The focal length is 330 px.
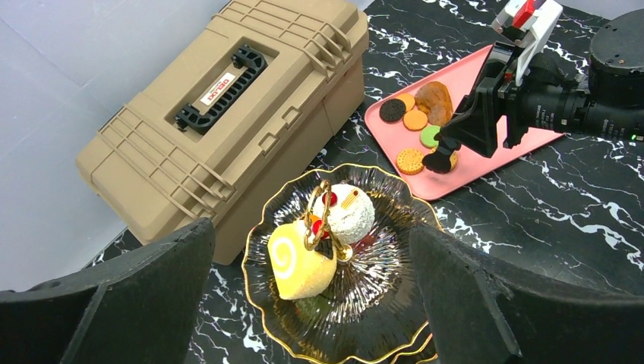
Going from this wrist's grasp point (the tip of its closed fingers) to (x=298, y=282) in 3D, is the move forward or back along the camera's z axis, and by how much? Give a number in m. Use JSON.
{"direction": "forward", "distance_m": 0.101}

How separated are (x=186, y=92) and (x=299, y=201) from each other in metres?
0.273

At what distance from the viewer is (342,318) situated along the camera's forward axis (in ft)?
0.857

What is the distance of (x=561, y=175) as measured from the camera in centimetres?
50.3

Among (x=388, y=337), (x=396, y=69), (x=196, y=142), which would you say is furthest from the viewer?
(x=396, y=69)

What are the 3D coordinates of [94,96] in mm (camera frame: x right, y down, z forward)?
(-348, -139, 511)

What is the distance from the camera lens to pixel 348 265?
10.94 inches

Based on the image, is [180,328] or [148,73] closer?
[180,328]

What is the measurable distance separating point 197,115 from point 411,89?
39.9cm

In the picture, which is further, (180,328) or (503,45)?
(503,45)

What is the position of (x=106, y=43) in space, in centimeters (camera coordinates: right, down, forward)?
(-31.2, -21.1, 48.3)

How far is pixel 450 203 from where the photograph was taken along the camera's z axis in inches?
20.68

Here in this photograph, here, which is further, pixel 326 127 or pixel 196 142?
pixel 326 127

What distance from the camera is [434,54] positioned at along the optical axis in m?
0.656

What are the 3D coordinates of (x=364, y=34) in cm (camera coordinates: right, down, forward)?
(6.9, -21.7, 47.1)

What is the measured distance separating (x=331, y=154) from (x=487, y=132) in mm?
290

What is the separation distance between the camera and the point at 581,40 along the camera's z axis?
59.1 cm

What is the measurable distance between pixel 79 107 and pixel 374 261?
1.672 ft

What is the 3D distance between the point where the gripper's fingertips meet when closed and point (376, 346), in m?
0.143

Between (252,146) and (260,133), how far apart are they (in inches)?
0.85

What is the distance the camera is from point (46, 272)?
60.7 cm

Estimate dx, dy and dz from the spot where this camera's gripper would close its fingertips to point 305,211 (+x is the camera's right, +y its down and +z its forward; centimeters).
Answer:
(-0.7, 0.5, 14.2)

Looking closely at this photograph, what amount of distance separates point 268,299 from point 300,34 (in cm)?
35.1

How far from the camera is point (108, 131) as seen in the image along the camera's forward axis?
46.4 cm

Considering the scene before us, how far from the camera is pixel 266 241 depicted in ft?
0.955

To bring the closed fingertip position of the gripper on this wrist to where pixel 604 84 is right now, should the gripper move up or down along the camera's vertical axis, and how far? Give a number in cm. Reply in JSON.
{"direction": "up", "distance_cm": 10.7}

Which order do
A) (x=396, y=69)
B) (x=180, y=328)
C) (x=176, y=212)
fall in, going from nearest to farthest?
(x=180, y=328), (x=176, y=212), (x=396, y=69)
